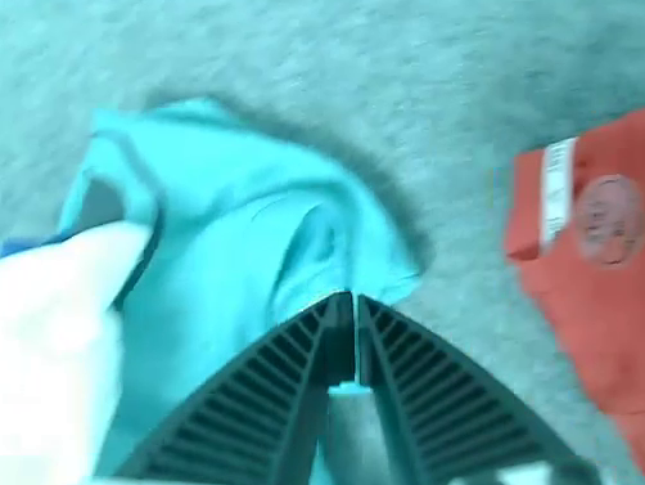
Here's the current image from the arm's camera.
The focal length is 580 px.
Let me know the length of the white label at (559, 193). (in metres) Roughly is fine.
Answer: I make the white label at (559, 193) about 0.04 m.
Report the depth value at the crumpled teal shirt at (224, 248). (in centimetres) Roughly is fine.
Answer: Approximately 24 cm.
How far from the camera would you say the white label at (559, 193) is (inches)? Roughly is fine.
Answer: Its depth is about 9 in.
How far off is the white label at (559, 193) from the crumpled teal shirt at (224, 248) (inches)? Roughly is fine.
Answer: Close to 6 in.
